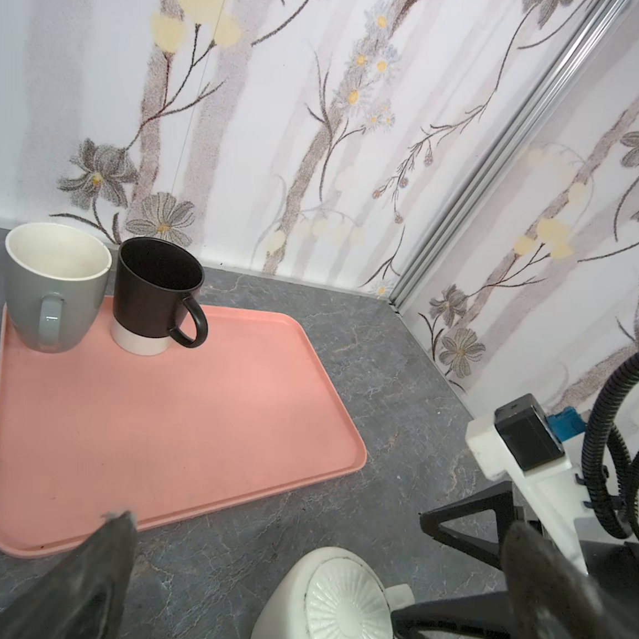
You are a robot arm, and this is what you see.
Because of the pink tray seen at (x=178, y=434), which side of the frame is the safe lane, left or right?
right
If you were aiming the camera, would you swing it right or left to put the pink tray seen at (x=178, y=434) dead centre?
left
